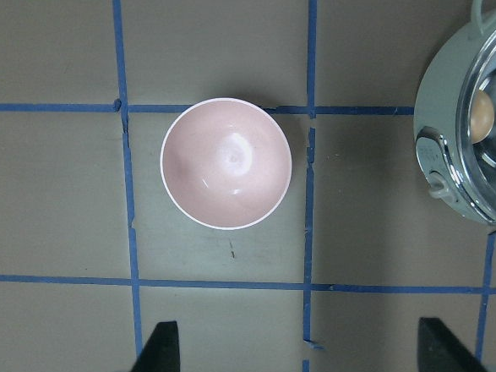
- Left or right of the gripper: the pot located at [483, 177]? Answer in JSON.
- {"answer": "right"}
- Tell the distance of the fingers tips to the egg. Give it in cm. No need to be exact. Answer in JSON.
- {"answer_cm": 36}
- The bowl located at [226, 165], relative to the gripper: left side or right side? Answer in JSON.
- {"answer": "left"}
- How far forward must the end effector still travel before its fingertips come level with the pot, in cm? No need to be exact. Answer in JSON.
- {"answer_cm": 22}
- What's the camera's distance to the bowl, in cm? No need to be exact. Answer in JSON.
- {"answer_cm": 50}
